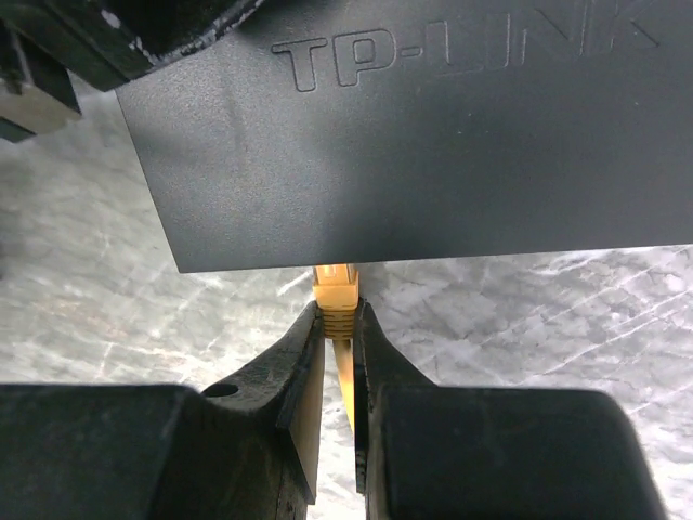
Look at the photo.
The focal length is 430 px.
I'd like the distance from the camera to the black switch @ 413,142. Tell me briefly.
The black switch @ 413,142 sits 10.0 cm from the camera.
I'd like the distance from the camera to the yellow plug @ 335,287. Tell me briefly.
The yellow plug @ 335,287 sits 13.2 cm from the camera.
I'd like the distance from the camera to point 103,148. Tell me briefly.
Point 103,148 sits 13.5 cm from the camera.
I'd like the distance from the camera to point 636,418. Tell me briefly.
Point 636,418 sits 15.8 cm from the camera.
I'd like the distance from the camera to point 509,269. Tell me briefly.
Point 509,269 sits 13.6 cm from the camera.
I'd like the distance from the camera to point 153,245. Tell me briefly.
Point 153,245 sits 14.9 cm from the camera.
